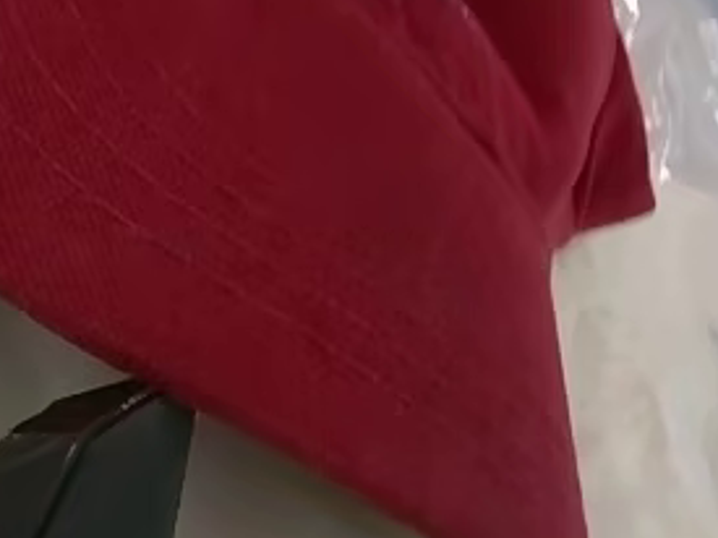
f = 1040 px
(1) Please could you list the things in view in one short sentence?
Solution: There is red fabric, some clear plastic, a pale surface and a dark angular object.
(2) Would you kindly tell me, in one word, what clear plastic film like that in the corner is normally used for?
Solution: Packaging
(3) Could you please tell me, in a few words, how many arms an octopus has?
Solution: An octopus has eight arms.
(4) So how far away from us is the spot at pixel (87, 87) in this picture (meters)?
Solution: 0.118 m
(5) Camera distance of the spot at pixel (541, 460) (meters)?
Solution: 0.151 m
(6) Is the spot at pixel (19, 150) set back farther from the camera than the point near (223, 142)?
Solution: No
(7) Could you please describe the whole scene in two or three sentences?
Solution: A piece of deep red fabric fills most of the view, with faint stitch-like lines running across it and a fold towards the upper right. It lies above a pale surface, and some clear, shiny plastic is visible in the top right corner. A dark, angular object pokes in at the lower left.
(8) From this vantage point, how far off is the spot at pixel (372, 500) (meters)?
Solution: 0.124 m
